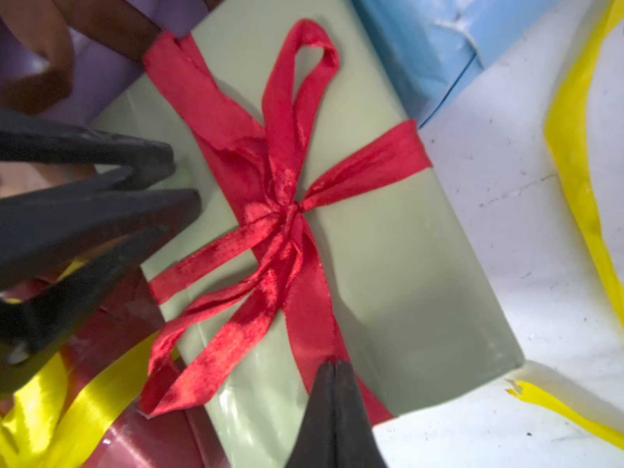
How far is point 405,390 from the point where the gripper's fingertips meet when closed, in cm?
2.8

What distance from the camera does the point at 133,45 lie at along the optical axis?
12.8cm

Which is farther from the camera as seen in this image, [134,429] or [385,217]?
[134,429]

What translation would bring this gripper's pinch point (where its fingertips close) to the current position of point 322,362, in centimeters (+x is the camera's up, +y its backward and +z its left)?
(0.4, -0.4, 0.4)

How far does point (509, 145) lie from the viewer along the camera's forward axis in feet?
0.448

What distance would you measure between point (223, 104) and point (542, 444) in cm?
23.7

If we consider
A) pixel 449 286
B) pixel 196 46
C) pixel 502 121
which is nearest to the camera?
pixel 449 286

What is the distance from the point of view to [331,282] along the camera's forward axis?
10.2 centimetres

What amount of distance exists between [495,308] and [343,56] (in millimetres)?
102

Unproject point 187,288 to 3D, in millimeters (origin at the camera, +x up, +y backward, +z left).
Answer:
(-21, -118, 53)

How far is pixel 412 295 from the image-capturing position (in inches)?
3.72

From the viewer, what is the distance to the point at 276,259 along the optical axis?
103 mm

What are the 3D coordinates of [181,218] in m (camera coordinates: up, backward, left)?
(0.006, -0.105, 0.050)

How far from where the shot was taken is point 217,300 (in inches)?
4.35

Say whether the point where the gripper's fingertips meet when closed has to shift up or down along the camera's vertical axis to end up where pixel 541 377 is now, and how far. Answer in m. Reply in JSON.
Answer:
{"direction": "down", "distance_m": 0.028}

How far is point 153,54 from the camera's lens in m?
0.117

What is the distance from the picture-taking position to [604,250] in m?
0.124

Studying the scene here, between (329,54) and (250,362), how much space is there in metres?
0.118

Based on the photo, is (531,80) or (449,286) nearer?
(449,286)

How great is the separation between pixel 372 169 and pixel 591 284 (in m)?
0.143

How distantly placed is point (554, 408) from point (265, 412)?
0.155m

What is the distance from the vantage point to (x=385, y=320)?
0.320 feet

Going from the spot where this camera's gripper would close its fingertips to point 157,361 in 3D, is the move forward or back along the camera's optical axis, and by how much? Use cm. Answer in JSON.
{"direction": "forward", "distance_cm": 2.6}

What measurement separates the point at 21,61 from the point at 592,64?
0.256 m

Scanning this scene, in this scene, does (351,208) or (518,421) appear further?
(518,421)

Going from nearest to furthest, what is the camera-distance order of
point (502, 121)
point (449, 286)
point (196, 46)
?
point (449, 286) < point (196, 46) < point (502, 121)

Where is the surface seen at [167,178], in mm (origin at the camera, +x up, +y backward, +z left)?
(23, -119, 62)
